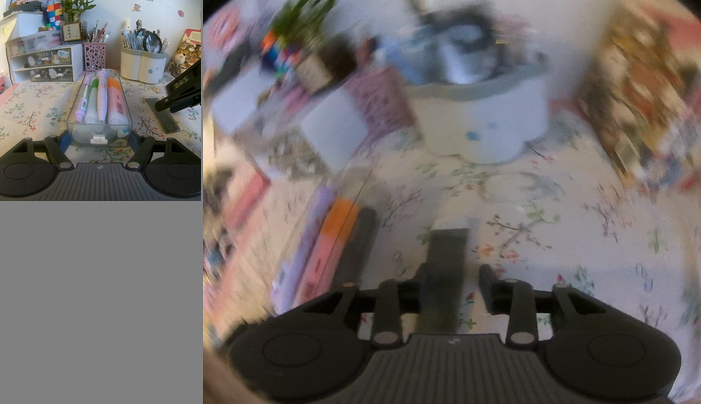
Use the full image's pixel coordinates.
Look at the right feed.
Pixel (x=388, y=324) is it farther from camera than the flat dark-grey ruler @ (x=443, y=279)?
No
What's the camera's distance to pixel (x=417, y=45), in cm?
In camera coordinates, pixel (x=417, y=45) has a depth of 15.1 cm.
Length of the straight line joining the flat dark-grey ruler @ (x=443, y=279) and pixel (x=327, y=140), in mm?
In the real scene, the flat dark-grey ruler @ (x=443, y=279) and pixel (x=327, y=140) are separated by 241 mm, point to point.
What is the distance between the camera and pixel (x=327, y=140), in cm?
The distance between the lens and pixel (x=327, y=140) is 26.6 cm.
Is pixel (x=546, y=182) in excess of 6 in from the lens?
Yes
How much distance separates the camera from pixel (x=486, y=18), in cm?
Relative to the camera, pixel (x=486, y=18) sits at a depth of 13.5 cm.
